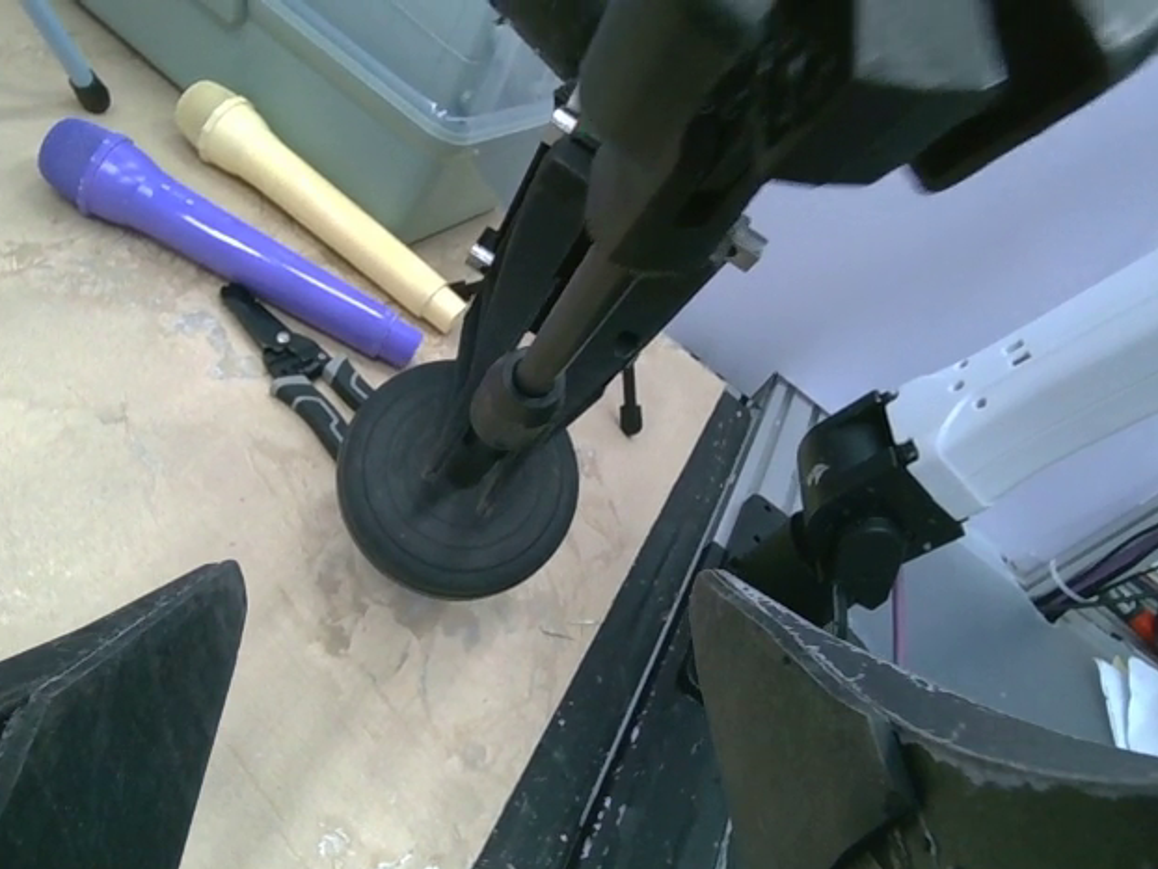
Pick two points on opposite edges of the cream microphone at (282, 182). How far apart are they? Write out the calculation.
True span: about 23.1 cm
Edges: (184, 92), (445, 331)
Apparent span = sqrt((445 - 184)^2 + (331 - 92)^2) = 354 px
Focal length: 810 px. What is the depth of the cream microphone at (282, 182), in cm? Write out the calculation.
Distance = focal length * true span / apparent span = 810 * 23.1 / 354 = 52.9 cm
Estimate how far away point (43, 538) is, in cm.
33.1
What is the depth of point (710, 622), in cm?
13.3
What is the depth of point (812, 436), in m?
0.462
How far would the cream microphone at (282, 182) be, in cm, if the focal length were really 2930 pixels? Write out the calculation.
Distance = focal length * true span / apparent span = 2930 * 23.1 / 354 = 191.2 cm
